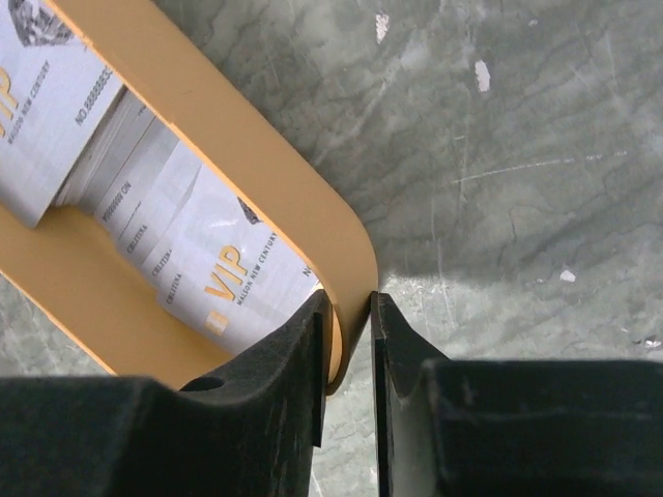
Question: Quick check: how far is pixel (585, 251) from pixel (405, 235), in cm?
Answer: 5.7

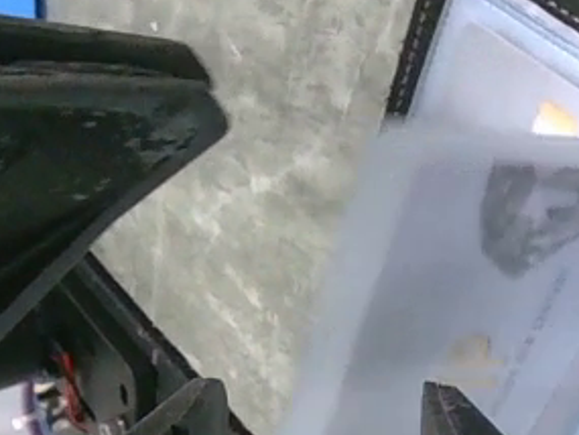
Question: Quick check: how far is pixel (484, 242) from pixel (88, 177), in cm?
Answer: 7.4

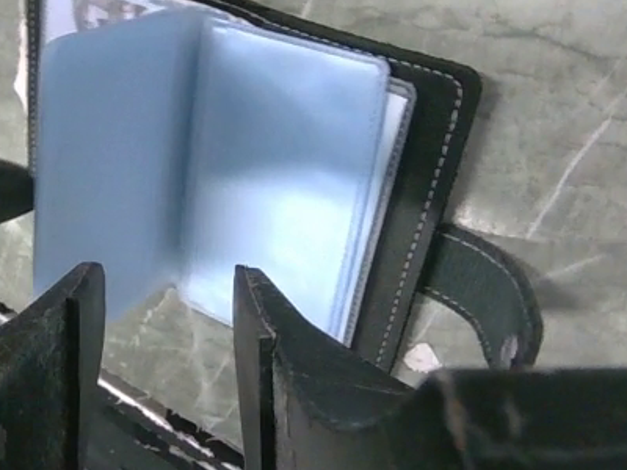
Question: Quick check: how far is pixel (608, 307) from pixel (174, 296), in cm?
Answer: 13.9

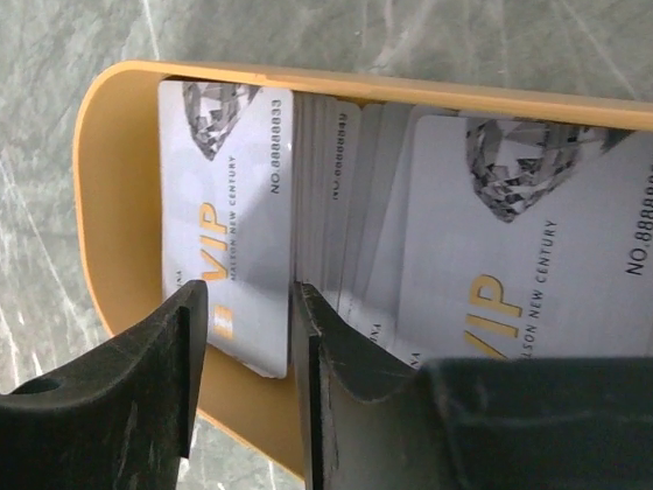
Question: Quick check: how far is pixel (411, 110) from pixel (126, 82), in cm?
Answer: 8.1

